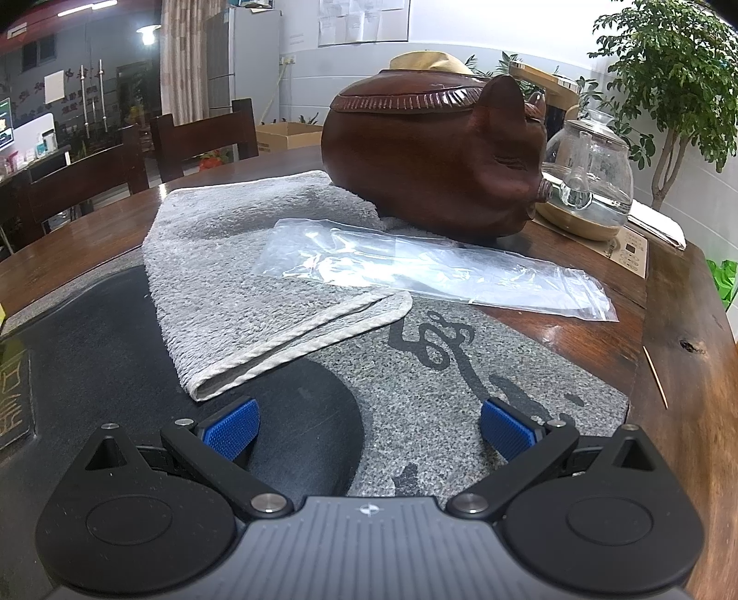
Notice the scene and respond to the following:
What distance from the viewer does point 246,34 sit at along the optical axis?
2207mm

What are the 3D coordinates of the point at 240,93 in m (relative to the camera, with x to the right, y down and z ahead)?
(-1.208, -2.109, 2.557)

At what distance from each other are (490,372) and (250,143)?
1.191m

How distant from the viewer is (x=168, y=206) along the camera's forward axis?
0.299m

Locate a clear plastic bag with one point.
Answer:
[428,273]

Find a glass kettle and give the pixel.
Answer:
(590, 180)

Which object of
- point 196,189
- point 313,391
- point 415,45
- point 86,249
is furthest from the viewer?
point 415,45

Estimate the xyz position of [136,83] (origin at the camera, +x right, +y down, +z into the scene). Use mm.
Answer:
(-2286, -2313, 2181)

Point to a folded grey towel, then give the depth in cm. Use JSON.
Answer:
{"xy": [240, 276], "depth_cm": 19.9}

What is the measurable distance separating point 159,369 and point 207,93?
12.369 feet

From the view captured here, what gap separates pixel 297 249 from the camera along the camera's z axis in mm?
217

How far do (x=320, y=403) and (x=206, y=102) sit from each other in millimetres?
3824

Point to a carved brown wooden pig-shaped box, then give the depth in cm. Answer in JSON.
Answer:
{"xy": [438, 156], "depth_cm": 21.8}

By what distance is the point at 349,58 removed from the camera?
7.305 feet

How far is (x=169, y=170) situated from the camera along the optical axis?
80.4 cm

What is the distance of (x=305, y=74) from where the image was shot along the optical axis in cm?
257.3

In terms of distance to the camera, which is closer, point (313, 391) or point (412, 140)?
point (313, 391)

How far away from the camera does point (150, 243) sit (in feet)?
0.762

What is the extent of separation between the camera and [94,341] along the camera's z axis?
167 millimetres

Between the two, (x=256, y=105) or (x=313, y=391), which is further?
(x=256, y=105)

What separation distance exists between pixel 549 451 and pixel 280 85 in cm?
376.4
